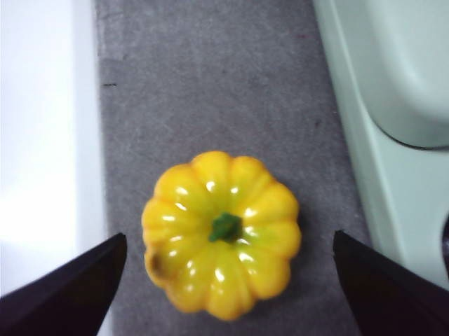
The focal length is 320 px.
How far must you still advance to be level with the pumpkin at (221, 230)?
0.010 m
